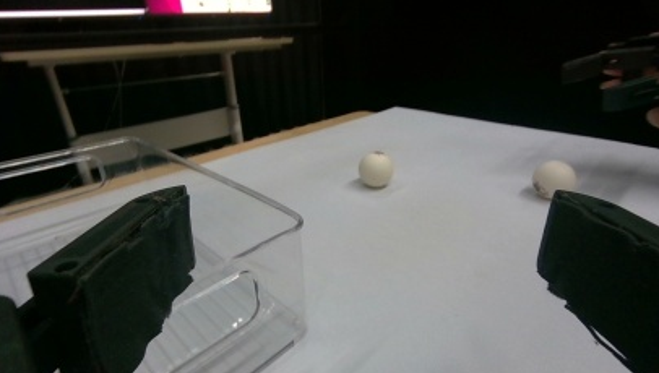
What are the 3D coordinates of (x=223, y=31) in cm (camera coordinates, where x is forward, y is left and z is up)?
(172.3, 52.1, 76.2)

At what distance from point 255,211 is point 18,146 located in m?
1.589

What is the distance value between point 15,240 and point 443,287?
36.9 centimetres

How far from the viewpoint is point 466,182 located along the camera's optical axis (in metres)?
0.419

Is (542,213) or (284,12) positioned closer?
(542,213)

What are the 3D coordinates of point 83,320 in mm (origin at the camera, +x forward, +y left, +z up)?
(56, 39, -21)

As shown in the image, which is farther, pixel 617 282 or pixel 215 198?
pixel 215 198

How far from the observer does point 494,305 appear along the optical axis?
0.234m

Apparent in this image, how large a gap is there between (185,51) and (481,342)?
1.361 m

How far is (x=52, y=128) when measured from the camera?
4.563ft

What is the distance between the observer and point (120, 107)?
1648mm

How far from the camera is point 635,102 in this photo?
0.334 m

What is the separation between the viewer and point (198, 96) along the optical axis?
1906 mm

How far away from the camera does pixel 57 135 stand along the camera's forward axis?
4.619 ft

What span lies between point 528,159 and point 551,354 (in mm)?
349

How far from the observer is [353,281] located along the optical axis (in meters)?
0.258

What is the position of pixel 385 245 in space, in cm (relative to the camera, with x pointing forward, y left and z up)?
(30.1, -4.8, -5.1)

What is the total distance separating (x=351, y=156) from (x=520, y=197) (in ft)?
0.732

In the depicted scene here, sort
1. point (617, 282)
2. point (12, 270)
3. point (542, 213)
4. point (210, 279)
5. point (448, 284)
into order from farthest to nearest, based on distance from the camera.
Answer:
point (542, 213) > point (12, 270) > point (448, 284) > point (210, 279) > point (617, 282)

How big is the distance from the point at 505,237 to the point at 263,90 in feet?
6.613

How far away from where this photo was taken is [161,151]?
0.972ft

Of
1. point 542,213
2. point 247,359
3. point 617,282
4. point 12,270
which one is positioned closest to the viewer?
point 617,282
